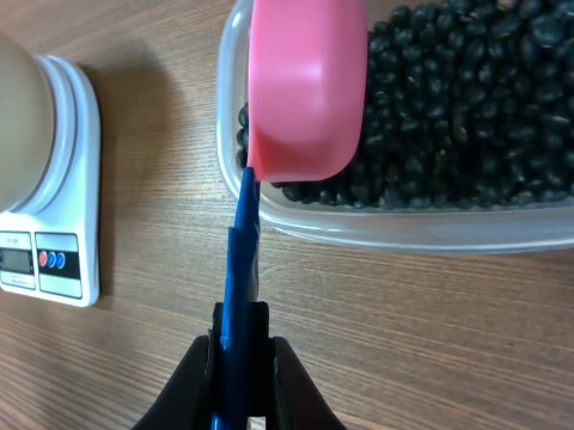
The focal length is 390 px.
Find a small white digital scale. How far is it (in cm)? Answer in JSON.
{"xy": [47, 231], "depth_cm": 33.7}
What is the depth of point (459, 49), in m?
0.16
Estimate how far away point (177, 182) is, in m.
0.28
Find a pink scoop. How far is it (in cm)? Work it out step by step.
Pixel: (307, 67)
Opposite edges: (248, 90), (363, 91)
Apparent size = sqrt((363 - 248)^2 + (91 - 90)^2) = 115 px
Actual size: about 3.7 cm
Distance from the camera = focal length * actual size / apparent size = 390 * 3.7 / 115 = 12.5 cm
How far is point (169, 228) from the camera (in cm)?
28.8
